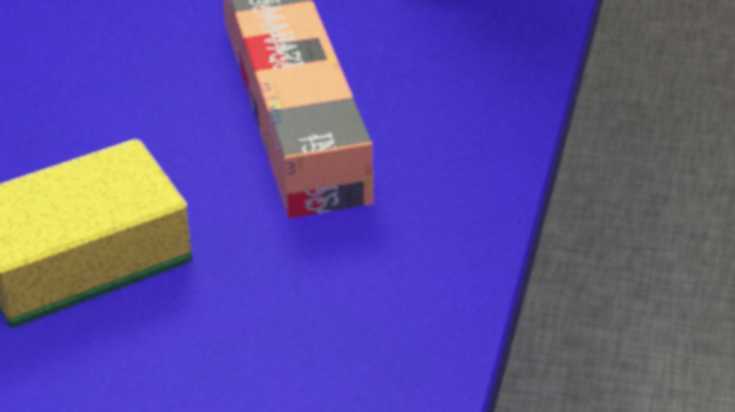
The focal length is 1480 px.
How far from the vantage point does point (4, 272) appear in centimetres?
68.4

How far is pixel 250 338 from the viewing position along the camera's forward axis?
2.300 feet

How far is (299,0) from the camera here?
852mm

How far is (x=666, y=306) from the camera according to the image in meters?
1.575

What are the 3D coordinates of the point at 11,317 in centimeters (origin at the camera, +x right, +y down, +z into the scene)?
(-17.0, 5.3, 70.5)

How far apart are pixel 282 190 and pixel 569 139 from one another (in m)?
1.072

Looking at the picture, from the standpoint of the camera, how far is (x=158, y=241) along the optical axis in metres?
0.722

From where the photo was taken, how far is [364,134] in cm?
75.3

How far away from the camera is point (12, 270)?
2.250ft

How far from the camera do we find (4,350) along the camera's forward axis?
0.697m

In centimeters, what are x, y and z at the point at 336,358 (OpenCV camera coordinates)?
(-1.4, 7.1, 69.0)

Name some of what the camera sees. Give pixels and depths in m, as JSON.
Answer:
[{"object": "box", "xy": [297, 90], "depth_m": 0.783}, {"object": "sponge", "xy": [77, 231], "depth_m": 0.702}]
